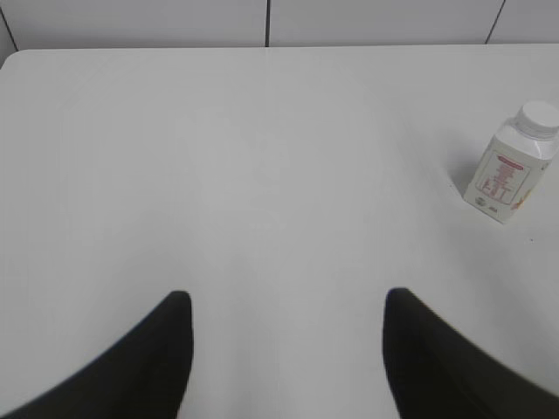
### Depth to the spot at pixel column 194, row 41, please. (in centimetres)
70.1

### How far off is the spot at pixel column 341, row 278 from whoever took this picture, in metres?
0.398

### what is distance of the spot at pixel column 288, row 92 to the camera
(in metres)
0.609

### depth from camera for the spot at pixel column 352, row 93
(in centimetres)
60.9

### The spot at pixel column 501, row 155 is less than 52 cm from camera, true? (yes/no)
Yes.

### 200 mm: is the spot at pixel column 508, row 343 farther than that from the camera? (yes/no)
Yes.

